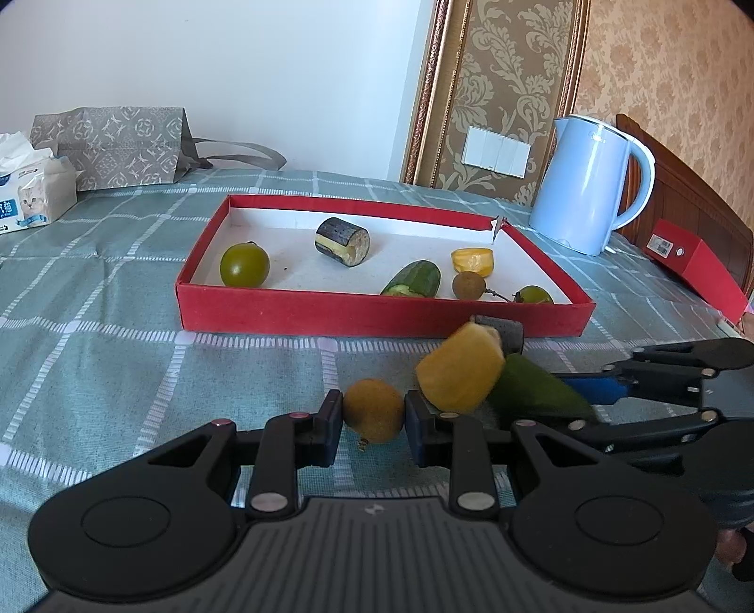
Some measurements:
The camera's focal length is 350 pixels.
Input: Which side should I shove the gilt-framed damask panel seen at x=514, y=85 from, right or left, so it slides out of the frame across the more distant side edge?
Output: right
Input: If you covered the half of the photo that doesn't show the grey patterned paper bag seen at x=113, y=146, which half would stay visible, left or right?
Output: left
Input: If someone looks at this photo as it is, which side, left or right, should they search for the gilt-framed damask panel seen at x=514, y=85?
Output: right
Input: Once the photo is flipped left to right, which side of the frame holds the green tomato seen at x=245, y=265, right or left?
Output: right
Input: If the worktop seen at x=118, y=368 were shoved straight toward the pale blue kettle seen at x=589, y=184, which way would it slide in the camera's view, right or left?
Output: right
